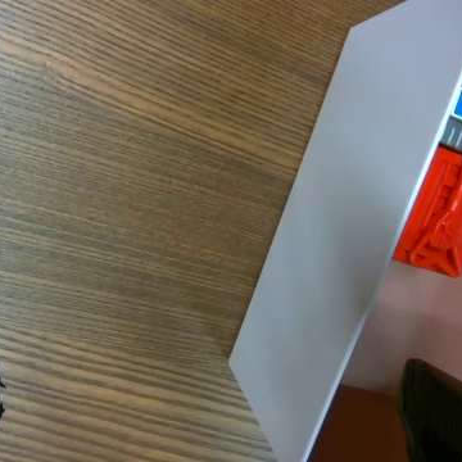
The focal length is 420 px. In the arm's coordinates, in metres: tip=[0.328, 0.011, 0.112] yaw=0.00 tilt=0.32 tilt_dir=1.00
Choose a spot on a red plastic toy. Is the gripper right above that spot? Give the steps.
Red plastic toy: pixel (461, 184)
Where the gripper would land: (156, 251)
Error right in the picture ≈ 0.112 m
Error up in the picture ≈ 0.041 m
Picture right, in the arm's axes = (cos(yaw), sin(yaw)) = (cos(0.00), sin(0.00)) = (1.000, 0.000)
Picture up, in the arm's axes = (-sin(yaw), cos(yaw)) = (0.000, 1.000)
Move = error right × picture right + error up × picture up = 0.112 × (1.000, 0.000) + 0.041 × (0.000, 1.000) = (0.112, 0.041) m
Target = tip + move = (0.328, 0.011) + (0.112, 0.041) = (0.440, 0.052) m
Length of the move = √(0.112² + 0.041²) = 0.119 m
Lined up (within 0.02 m)? 0.119 ≥ 0.02, so no
